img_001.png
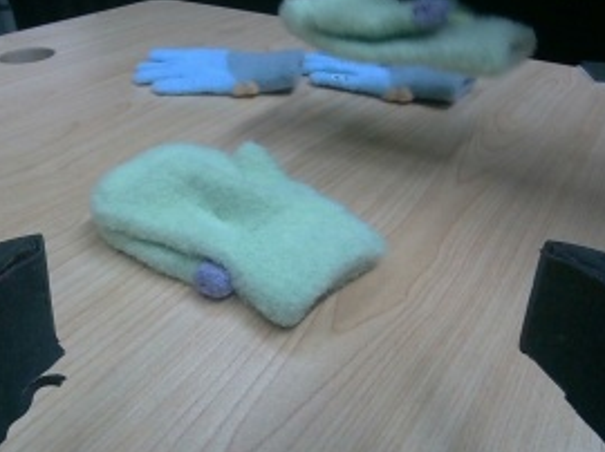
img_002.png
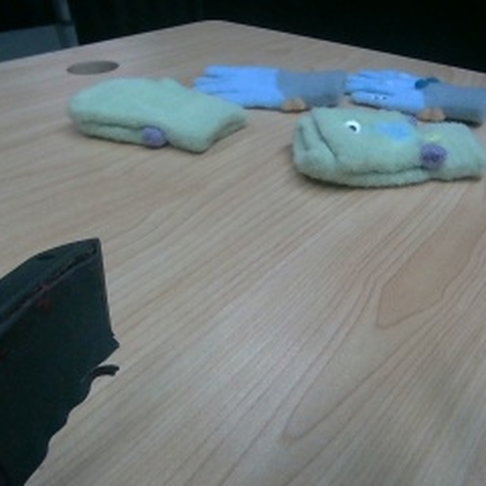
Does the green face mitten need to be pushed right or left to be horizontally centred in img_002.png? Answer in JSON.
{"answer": "left"}
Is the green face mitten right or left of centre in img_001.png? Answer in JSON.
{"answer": "left"}
